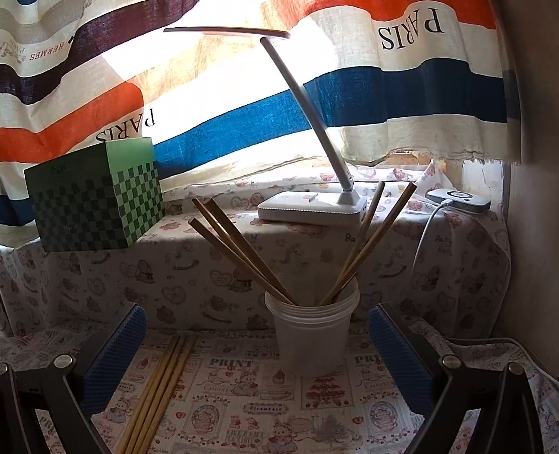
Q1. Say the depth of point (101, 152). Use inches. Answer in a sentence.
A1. The estimated depth of point (101, 152) from the camera is 9.7 in.

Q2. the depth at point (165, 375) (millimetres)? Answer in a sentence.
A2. Point (165, 375) has a depth from the camera of 255 mm.

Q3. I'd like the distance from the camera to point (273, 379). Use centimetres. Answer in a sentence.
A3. From the viewpoint of this photo, point (273, 379) is 26.3 cm away.

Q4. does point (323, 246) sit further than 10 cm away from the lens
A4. yes

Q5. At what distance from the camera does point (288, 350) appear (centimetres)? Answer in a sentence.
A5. Relative to the camera, point (288, 350) sits at a depth of 26.2 cm.

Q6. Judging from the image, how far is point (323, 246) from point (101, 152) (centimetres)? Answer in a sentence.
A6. From point (323, 246) to point (101, 152) it is 28.3 cm.

